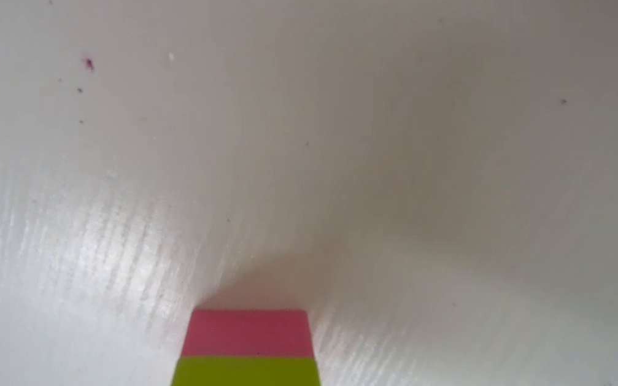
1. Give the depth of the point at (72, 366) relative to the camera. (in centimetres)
About 10.1 cm from the camera.
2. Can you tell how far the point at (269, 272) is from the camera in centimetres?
It's roughly 10.4 cm from the lens.
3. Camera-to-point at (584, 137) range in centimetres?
Close to 10.9 cm.
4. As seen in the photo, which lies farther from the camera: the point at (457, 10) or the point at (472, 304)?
The point at (472, 304) is farther.
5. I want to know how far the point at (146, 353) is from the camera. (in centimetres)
10.4 cm from the camera.
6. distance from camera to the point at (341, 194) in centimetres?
Depth: 10.2 cm.
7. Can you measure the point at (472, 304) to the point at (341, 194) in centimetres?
They're about 4.7 cm apart.
